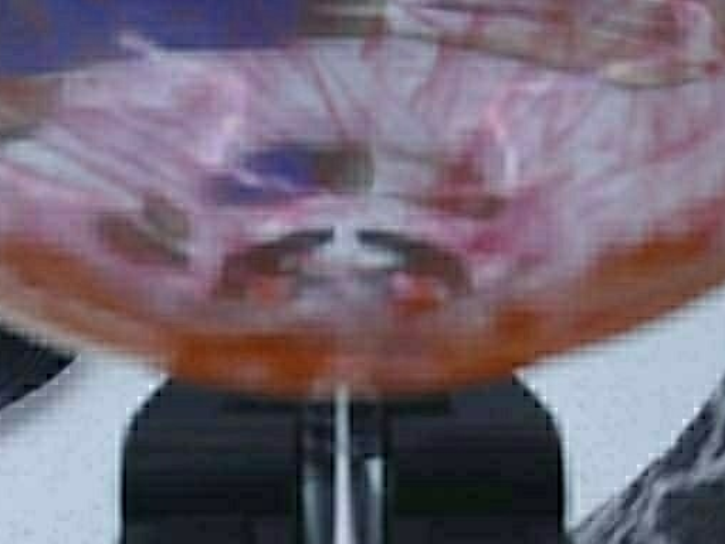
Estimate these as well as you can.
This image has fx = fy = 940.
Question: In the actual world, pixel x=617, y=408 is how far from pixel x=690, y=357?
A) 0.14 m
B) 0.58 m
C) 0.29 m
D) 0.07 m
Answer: D

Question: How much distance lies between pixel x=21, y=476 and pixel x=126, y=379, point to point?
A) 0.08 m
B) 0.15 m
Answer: A

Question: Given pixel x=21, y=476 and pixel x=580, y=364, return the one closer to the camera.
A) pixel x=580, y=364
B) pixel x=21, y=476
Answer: B

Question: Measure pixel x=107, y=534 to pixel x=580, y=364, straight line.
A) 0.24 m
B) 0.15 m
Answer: A

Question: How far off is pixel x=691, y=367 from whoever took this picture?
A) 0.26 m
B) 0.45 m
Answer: B

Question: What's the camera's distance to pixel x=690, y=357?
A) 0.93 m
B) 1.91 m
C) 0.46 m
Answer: C

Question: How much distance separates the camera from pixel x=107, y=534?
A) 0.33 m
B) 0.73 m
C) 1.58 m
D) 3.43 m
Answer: A

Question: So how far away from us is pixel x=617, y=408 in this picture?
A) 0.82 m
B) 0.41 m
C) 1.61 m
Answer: B

